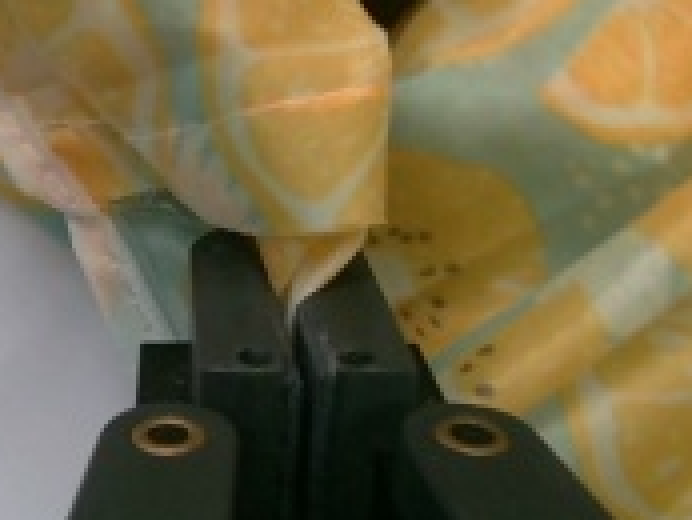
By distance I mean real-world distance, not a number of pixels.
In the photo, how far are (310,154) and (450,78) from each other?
0.068 ft

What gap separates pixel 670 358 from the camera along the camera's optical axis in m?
0.103

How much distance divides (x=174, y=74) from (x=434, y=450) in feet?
0.138

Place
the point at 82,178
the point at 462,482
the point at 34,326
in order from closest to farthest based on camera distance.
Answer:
the point at 462,482 < the point at 82,178 < the point at 34,326

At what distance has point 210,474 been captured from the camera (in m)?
0.065

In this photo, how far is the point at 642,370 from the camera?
102 mm

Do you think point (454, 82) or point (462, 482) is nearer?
point (462, 482)

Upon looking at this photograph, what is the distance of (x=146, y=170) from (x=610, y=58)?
0.051m

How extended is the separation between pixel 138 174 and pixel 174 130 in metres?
0.011

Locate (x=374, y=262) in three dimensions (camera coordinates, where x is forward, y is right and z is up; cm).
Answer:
(10.3, 0.3, 0.0)

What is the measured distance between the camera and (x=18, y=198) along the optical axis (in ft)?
0.427

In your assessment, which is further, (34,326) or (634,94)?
(34,326)

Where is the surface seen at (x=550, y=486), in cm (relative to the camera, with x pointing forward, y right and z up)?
(6.8, 1.5, -1.7)

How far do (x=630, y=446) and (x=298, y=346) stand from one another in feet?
0.126

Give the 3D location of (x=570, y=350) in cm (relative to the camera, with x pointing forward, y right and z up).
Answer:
(9.9, 2.3, -1.0)

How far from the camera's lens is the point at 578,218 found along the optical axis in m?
0.102

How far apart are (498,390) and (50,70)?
0.058 m

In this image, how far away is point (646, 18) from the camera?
100mm

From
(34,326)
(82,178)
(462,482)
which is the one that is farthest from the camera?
(34,326)

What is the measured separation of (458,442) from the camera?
74mm

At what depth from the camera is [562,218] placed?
10.1cm

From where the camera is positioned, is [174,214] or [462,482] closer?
[462,482]

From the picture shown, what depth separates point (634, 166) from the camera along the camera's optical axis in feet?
0.330
